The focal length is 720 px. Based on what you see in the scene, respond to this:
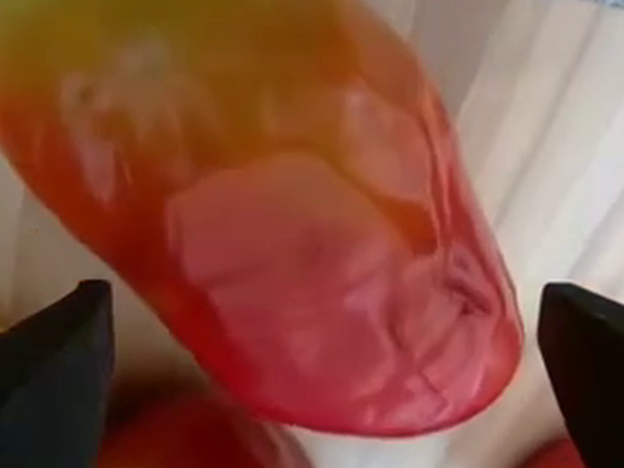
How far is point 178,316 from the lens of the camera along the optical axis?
97 mm

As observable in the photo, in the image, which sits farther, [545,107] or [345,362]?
[545,107]

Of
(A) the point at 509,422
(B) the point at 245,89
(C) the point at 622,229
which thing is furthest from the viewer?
(A) the point at 509,422

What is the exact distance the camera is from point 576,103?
175 millimetres

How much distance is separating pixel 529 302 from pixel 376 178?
0.141 m

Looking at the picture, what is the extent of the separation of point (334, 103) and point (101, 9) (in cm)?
3.3

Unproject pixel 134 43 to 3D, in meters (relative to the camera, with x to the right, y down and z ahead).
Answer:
(-0.023, -0.024, 0.089)

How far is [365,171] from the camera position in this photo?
9.6 centimetres

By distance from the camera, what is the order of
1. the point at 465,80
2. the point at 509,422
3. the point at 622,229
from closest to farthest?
the point at 465,80
the point at 622,229
the point at 509,422

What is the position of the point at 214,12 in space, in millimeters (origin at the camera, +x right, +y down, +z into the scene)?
(-13, -29, 92)

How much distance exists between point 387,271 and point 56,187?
46mm

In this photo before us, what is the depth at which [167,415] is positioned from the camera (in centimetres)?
17.1

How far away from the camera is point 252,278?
0.095 m

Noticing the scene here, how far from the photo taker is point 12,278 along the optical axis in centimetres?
15.2

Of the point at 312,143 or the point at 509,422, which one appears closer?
the point at 312,143

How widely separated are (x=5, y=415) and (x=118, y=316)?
10.1cm

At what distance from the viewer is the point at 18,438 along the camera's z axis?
7.3 centimetres

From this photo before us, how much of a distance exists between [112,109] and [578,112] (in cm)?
12.7

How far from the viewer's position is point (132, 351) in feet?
0.583

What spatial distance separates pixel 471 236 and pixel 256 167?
36 millimetres

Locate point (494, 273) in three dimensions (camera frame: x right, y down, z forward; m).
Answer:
(0.028, 0.006, 0.112)

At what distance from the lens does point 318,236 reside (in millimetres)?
95
